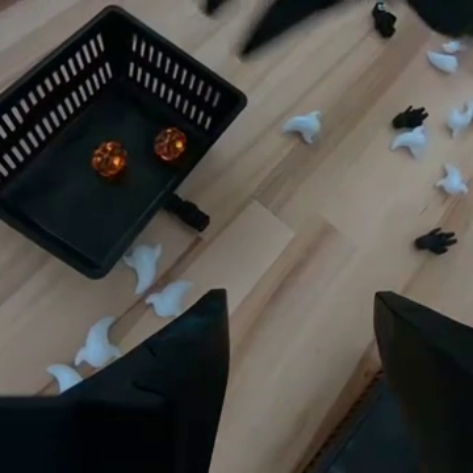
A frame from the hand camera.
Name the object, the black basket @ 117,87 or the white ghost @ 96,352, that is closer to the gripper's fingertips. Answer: the white ghost
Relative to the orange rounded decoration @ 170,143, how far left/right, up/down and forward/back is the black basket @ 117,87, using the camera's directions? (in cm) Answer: 4.2 cm left; 4.5 cm up; 1.0 cm forward
